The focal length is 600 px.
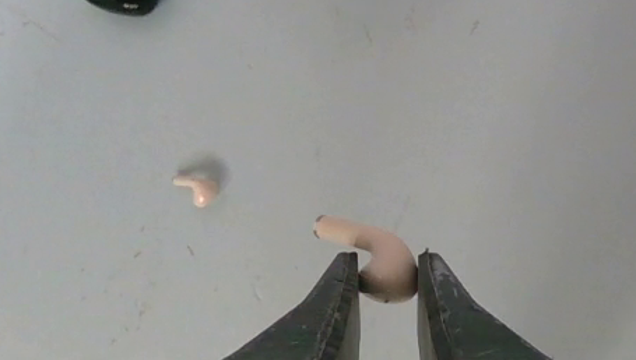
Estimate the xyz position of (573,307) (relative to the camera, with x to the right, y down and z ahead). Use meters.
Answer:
(0.160, 0.080, 0.357)

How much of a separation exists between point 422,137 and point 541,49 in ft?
0.30

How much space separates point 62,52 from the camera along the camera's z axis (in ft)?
1.42

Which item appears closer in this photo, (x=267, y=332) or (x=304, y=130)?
(x=267, y=332)

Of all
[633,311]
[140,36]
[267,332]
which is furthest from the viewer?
[140,36]

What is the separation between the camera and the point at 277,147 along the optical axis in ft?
1.31

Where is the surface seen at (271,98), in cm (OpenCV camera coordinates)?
(-2.9, -5.3, 40.0)

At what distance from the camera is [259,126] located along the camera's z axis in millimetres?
402

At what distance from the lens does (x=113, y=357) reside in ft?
1.40

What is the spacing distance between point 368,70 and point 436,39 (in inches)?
1.87

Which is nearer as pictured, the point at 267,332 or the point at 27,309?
the point at 267,332

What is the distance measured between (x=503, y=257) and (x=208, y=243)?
0.19 m

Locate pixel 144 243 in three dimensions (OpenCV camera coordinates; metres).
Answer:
(-0.115, 0.043, 0.421)

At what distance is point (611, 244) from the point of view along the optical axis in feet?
1.15

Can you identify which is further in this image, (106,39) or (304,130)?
(106,39)

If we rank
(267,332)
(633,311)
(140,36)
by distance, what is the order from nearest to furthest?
(267,332)
(633,311)
(140,36)

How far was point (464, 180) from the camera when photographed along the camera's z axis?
1.221 feet

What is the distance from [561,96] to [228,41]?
0.712ft

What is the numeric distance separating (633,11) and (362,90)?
0.572 ft

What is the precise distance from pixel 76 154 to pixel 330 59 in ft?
0.61

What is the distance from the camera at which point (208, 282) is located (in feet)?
1.35

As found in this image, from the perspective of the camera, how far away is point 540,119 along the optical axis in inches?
14.23

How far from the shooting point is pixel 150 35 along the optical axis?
1.374 ft
